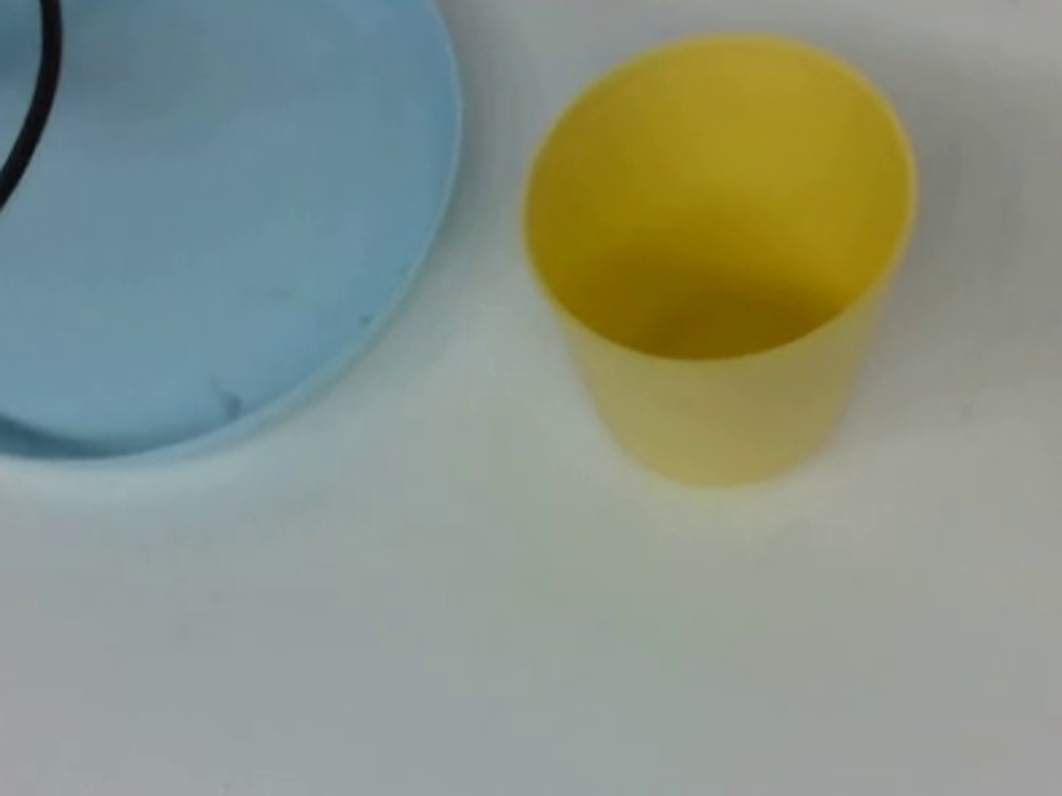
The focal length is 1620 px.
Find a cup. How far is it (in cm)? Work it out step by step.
Location: (722, 196)
Opposite edges: (628, 449), (782, 38)
Size in the image = sqrt((782 - 628)**2 + (449 - 38)**2) = 439 px
Physical size ~ 9.4 cm
Depth = focal length * physical size / size in the image = 1620 * 9.4 / 439 = 34.7 cm
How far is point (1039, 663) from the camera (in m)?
0.359
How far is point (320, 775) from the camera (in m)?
0.388
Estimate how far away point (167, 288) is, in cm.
44.4
